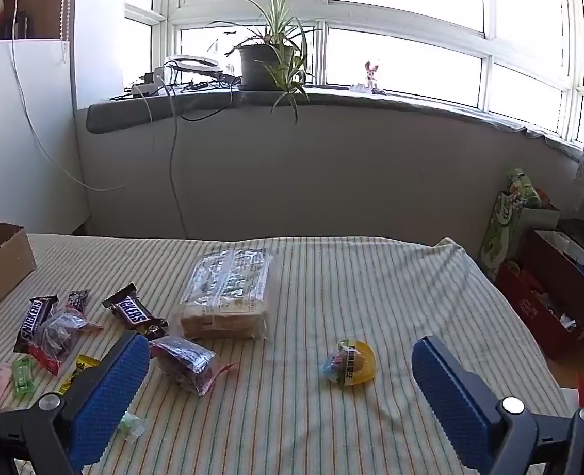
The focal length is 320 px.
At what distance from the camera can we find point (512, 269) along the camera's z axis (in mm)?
721

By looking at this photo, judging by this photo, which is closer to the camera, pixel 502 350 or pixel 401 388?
pixel 401 388

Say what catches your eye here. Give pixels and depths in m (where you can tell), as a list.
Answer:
- green bag [508, 224]: 0.731 m
- potted plant [271, 54]
- yellow egg-shaped sweet [351, 361]: 0.237 m

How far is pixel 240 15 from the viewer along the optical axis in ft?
3.808

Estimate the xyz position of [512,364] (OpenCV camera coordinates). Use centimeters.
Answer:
(21.3, 11.9, 23.3)

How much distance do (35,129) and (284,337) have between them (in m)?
0.705

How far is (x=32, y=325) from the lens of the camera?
0.232 metres

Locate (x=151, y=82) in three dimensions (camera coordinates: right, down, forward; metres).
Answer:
(-0.372, -0.420, 0.721)

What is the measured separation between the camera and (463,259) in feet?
1.283

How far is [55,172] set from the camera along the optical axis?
61.3 cm

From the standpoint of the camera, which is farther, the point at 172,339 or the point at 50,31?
the point at 50,31

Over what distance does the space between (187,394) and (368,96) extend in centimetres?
69.8

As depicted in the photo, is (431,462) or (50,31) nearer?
(431,462)

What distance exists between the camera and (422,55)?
1.272 m

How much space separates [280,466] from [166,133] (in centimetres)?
71.4

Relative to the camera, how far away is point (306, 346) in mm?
272

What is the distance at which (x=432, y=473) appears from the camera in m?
0.157

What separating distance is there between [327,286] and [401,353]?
0.389 feet
